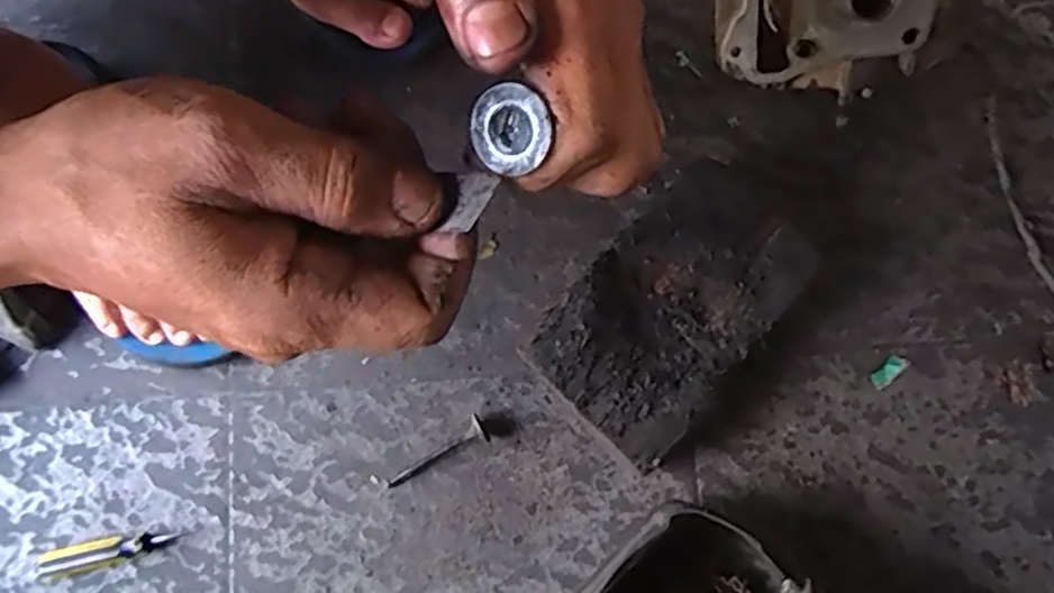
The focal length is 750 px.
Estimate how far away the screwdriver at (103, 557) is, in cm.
46.9
